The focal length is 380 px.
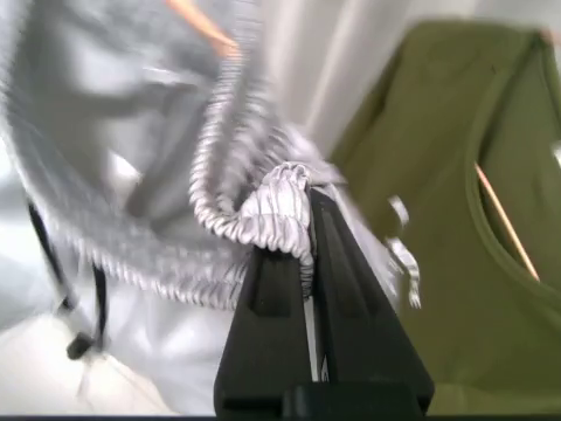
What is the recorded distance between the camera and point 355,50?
97.2 cm

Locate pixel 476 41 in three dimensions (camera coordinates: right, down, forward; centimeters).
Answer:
(18.4, -15.9, 36.2)

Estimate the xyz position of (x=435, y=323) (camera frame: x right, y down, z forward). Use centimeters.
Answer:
(15.7, 11.5, 39.3)

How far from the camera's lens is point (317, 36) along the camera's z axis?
1.045m

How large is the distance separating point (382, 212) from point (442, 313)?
14.7 cm

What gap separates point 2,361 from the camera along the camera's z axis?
0.947 meters

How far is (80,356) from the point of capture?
993mm

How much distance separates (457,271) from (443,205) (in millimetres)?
66

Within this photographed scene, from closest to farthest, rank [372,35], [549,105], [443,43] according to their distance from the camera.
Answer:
1. [549,105]
2. [443,43]
3. [372,35]

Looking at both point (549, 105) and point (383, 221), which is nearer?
point (549, 105)

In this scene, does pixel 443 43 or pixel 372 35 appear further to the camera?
pixel 372 35

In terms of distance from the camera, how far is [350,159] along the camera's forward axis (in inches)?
22.11

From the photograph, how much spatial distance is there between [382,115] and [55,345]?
3.368 feet

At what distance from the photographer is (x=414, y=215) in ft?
1.404

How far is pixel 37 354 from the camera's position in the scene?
977mm

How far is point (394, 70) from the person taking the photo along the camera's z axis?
0.472 meters

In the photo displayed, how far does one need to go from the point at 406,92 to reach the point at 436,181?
0.391ft

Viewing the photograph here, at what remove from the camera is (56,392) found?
0.939m

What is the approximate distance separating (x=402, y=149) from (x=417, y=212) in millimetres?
79

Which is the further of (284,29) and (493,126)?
(284,29)

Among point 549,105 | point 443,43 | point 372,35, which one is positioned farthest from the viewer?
point 372,35

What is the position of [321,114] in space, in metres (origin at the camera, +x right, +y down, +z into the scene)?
(0.116, -0.279, 1.099)

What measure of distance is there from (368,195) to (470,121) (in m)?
0.176
